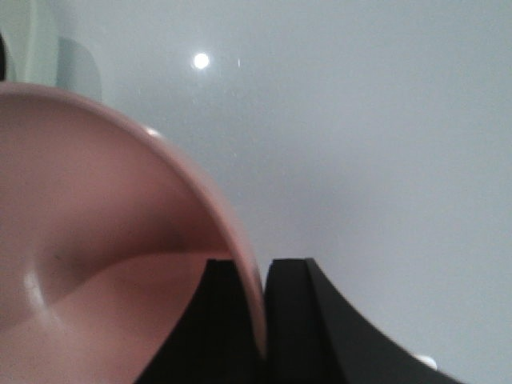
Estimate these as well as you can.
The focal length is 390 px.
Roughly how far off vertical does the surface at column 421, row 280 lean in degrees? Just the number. 90
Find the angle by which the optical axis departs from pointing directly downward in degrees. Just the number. 12
